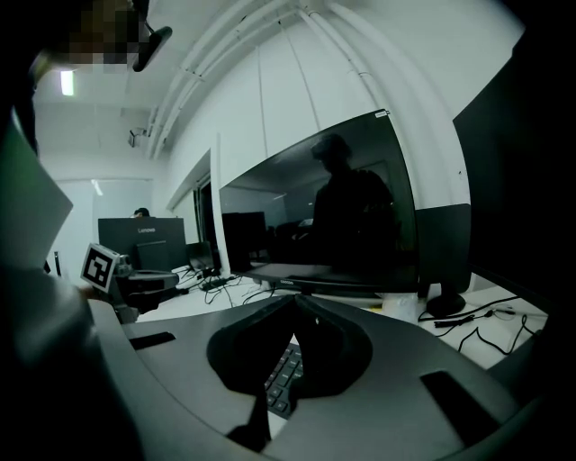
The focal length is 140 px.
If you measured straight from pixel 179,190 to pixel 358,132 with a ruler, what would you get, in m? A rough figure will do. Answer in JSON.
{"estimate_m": 2.30}
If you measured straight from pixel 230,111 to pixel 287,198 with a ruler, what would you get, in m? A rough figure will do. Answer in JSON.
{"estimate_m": 1.13}
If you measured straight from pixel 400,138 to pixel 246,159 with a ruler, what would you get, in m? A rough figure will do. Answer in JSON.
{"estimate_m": 0.79}
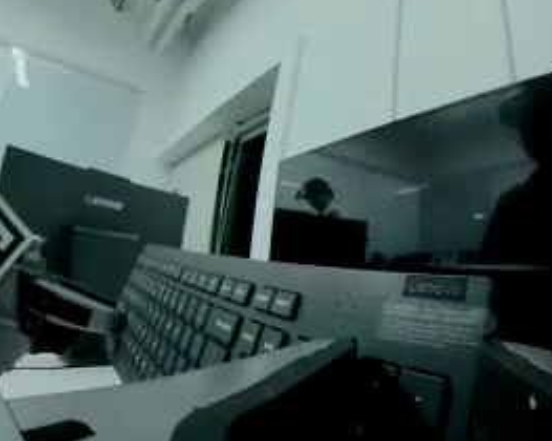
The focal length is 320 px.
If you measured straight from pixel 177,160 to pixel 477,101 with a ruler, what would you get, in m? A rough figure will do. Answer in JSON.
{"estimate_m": 2.95}
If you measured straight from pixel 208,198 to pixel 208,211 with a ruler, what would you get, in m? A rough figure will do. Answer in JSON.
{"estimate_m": 0.09}
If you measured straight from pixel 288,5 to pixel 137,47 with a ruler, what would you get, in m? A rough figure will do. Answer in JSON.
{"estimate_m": 2.35}
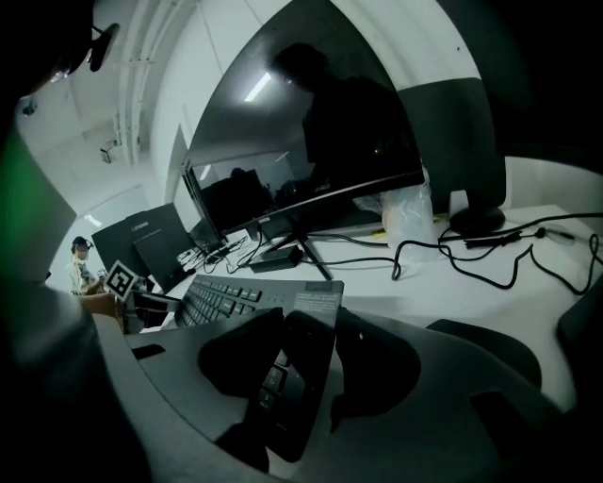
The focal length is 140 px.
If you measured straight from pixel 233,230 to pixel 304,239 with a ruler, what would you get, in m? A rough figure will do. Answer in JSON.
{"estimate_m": 0.25}
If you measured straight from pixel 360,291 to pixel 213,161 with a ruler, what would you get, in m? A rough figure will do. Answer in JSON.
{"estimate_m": 0.47}
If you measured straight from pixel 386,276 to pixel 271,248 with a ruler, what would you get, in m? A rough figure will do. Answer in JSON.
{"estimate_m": 0.32}
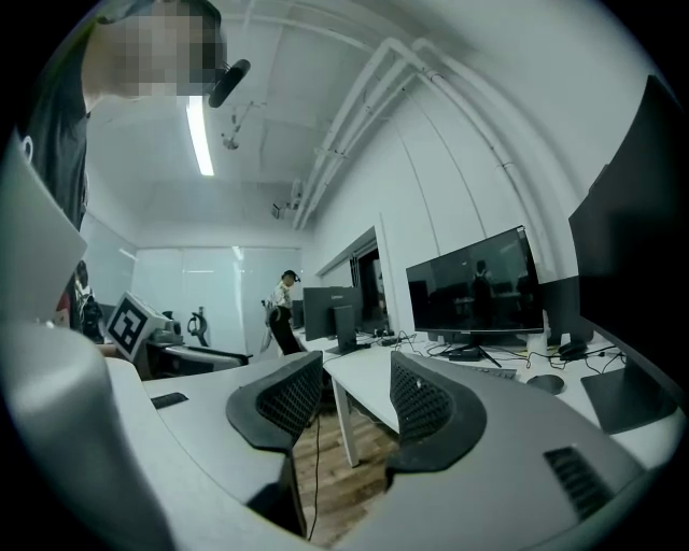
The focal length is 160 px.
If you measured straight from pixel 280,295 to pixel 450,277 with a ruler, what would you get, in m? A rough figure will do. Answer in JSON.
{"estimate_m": 2.22}
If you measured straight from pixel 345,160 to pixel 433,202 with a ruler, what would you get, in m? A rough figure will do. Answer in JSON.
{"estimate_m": 1.72}
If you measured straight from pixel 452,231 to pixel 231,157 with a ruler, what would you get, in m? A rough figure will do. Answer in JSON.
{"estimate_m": 3.73}
